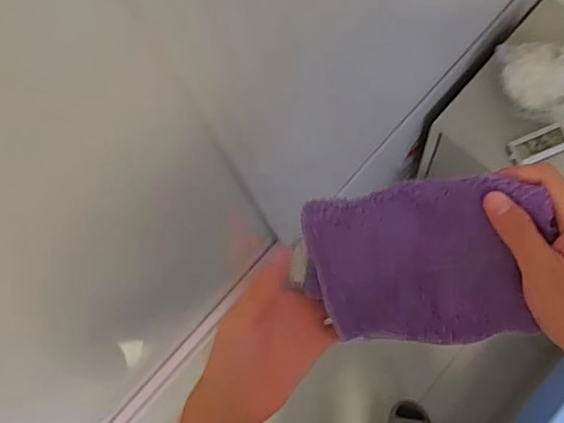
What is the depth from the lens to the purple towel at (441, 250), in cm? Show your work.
Opposite edges: (296, 252), (557, 236)
Physical size parallel to the image plane ≈ 18.3 cm
Size in pixels = √((557 − 296)² + (252 − 236)²) = 261 px
Focal length ≈ 550 px
Distance = focal length × physical size ÷ size in pixels = 550 × 18.3 ÷ 261 = 38.6 cm
